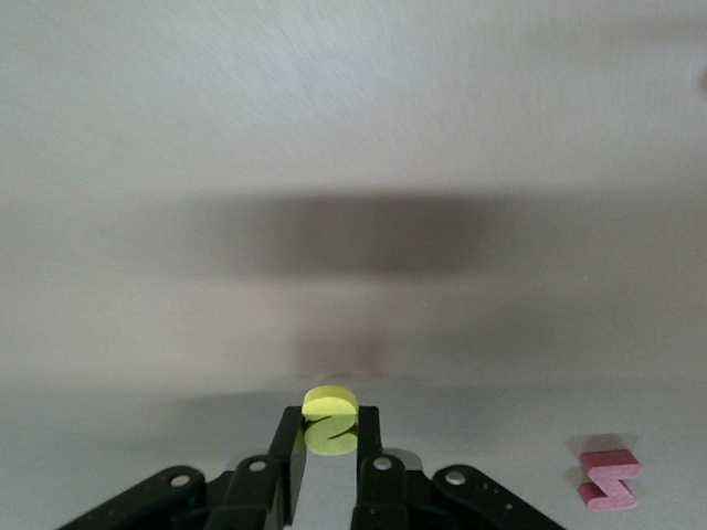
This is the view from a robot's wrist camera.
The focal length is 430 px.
Q1. How far from the camera would you say the pink letter @ 609,481 is?
A1. Approx. 6.9 inches

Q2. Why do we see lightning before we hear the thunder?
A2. Light travels much faster than sound, so the flash reaches us first.

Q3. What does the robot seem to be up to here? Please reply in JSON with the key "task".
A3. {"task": "gripping a yellow S-shaped piece"}

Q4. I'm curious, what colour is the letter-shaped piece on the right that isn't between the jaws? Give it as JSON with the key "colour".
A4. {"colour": "pink"}

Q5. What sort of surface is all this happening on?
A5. A smooth, slightly shiny grey surface

Q6. I want to know how far the pink letter @ 609,481 is from the point at 17,377.
A6. Approx. 9.5 inches

